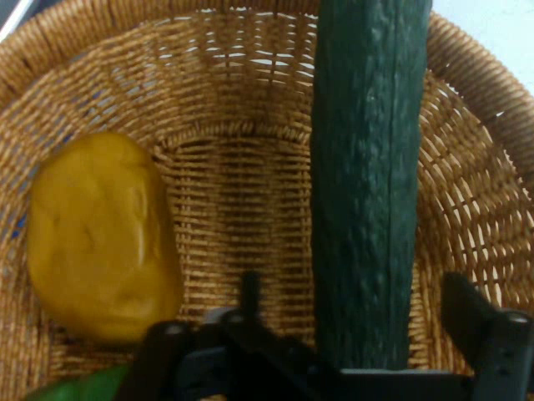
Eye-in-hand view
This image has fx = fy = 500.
For the log: distance between the yellow vegetable at pixel column 100, row 234 and the cucumber at pixel column 367, row 166?
Best guess: 0.107m.
I'm curious how wide the yellow vegetable is.
0.059m
Depth of the yellow vegetable from the viewer?
Around 0.201m.
What is the length of the yellow vegetable at its widest or tallest, whichever is longer?
around 0.087m
What is the depth value of the cucumber?
Around 0.171m.
